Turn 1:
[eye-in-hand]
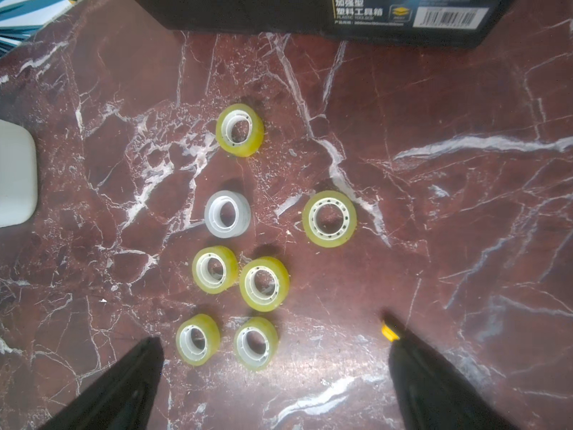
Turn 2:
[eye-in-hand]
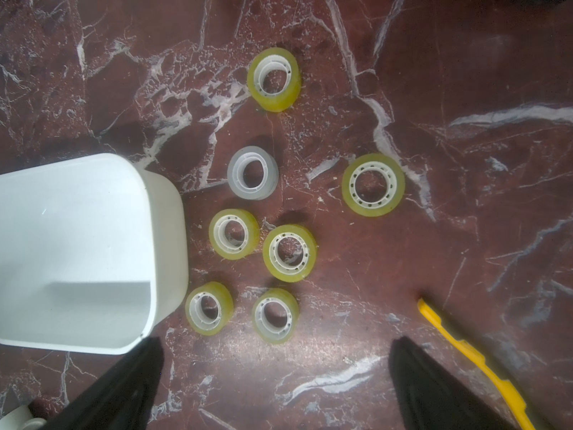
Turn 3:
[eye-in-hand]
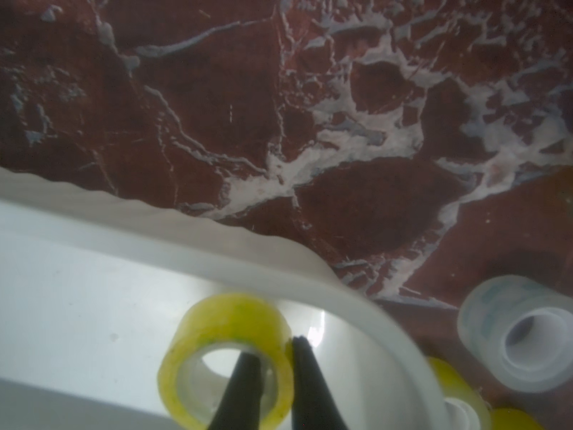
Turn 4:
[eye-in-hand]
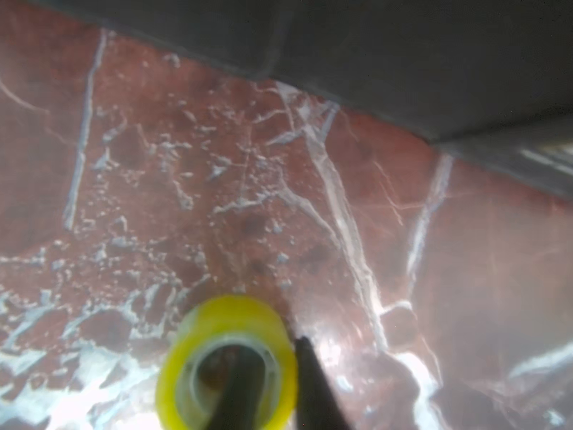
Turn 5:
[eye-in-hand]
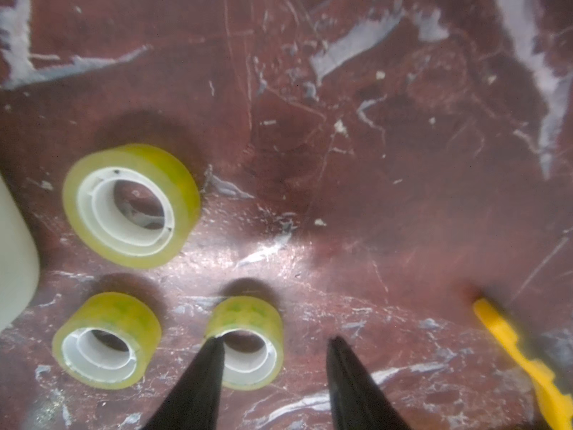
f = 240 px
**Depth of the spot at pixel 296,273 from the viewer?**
124 millimetres

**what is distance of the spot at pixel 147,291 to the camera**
125 millimetres

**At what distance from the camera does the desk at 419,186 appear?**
111 millimetres

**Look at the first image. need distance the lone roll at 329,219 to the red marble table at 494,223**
130 millimetres

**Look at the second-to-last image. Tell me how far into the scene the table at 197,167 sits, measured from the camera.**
90 millimetres

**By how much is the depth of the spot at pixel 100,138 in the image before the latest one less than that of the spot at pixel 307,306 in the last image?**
51 millimetres

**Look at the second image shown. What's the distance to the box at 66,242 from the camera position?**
298 millimetres

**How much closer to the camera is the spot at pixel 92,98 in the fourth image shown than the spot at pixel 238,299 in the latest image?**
46 millimetres

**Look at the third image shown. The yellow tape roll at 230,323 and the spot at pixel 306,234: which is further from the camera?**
the spot at pixel 306,234

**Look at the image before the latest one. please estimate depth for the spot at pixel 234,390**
67 millimetres

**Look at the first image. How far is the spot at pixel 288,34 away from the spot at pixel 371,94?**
107 millimetres

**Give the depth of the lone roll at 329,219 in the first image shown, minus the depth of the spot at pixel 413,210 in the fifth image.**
123 millimetres

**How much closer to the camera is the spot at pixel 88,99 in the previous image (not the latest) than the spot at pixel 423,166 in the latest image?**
28 millimetres

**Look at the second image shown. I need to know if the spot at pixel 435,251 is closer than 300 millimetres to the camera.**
yes

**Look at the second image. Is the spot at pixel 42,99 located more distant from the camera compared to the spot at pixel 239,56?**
yes

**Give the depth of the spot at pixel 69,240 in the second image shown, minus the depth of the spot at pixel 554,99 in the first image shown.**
104 millimetres

